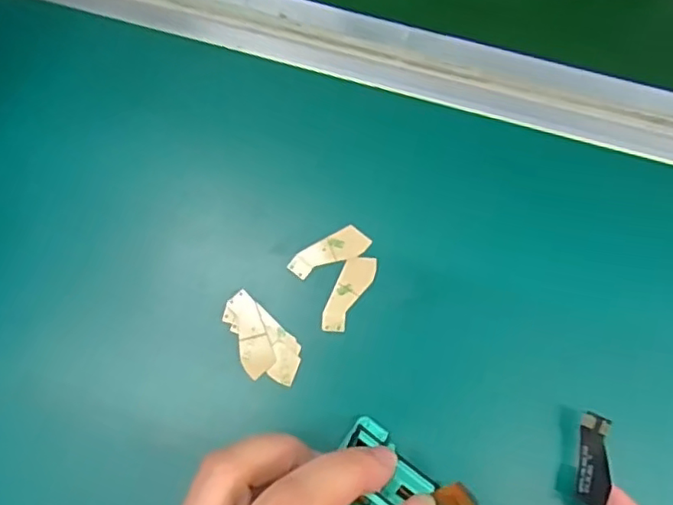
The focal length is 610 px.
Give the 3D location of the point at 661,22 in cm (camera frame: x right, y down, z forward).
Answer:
(19.2, -13.6, 36.2)

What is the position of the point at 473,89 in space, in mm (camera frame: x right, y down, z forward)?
(67, -79, 297)

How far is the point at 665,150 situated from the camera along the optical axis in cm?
29.0

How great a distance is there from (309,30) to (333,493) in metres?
0.22

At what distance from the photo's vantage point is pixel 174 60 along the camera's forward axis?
31.9 centimetres

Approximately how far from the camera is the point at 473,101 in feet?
0.98

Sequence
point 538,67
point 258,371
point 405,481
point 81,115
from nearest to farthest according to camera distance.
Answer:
point 405,481, point 258,371, point 538,67, point 81,115

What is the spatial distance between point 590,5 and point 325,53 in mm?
173

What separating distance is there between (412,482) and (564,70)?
0.21m

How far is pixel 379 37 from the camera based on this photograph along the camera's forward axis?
0.993 ft

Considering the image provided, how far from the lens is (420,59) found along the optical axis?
11.78 inches

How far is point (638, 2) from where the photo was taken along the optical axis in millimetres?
361

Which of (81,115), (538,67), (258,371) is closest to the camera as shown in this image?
(258,371)

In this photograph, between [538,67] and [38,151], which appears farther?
[38,151]

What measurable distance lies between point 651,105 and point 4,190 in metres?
0.38

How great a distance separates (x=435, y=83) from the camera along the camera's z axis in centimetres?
29.9

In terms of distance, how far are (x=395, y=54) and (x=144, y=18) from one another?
4.90 inches

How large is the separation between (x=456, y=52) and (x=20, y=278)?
32.5cm

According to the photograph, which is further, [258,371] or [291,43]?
[291,43]

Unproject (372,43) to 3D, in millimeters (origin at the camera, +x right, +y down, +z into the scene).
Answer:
(18, -103, 302)

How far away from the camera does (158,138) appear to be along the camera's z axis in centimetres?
37.9

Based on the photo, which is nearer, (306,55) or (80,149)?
(306,55)

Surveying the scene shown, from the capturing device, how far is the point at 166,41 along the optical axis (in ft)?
1.01
